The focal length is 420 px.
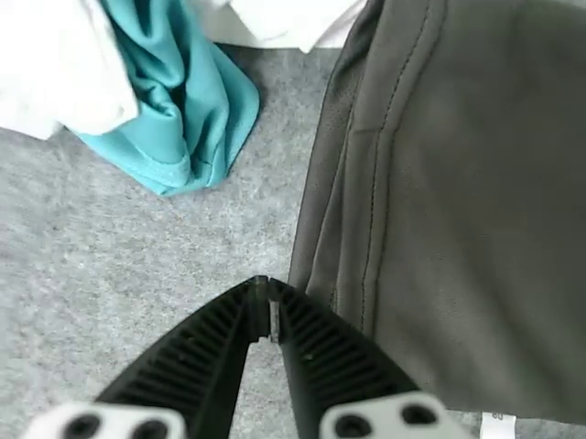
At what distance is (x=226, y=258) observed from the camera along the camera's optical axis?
0.171 metres

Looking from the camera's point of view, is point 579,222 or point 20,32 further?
point 579,222

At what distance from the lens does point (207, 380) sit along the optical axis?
86 millimetres

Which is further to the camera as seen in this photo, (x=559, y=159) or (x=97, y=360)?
(x=97, y=360)

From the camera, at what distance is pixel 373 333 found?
0.180 meters

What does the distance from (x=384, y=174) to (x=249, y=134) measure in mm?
53

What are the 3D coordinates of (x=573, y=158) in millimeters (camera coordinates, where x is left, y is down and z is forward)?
(-107, -21, 153)

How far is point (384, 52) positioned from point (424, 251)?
0.255 feet

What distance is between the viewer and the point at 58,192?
16.5 cm

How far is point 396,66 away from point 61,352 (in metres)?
0.185

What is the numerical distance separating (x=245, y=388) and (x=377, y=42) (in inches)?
6.08

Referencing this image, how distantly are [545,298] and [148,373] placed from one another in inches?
6.33

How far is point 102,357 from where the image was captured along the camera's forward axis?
0.621ft

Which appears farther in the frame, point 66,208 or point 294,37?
point 66,208

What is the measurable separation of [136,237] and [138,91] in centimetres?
7.1

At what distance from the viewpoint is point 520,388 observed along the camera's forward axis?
0.187 metres

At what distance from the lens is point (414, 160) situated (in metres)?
0.156

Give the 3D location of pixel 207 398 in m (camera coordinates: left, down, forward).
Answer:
(0.015, 0.036, 0.082)

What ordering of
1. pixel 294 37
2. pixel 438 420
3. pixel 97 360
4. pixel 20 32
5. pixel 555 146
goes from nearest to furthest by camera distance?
pixel 438 420 < pixel 20 32 < pixel 294 37 < pixel 555 146 < pixel 97 360

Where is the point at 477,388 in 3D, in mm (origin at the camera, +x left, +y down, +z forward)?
(-87, 77, 188)

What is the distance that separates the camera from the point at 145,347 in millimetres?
187

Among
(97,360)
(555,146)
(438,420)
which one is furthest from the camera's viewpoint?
(97,360)

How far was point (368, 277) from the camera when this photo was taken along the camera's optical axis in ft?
0.562
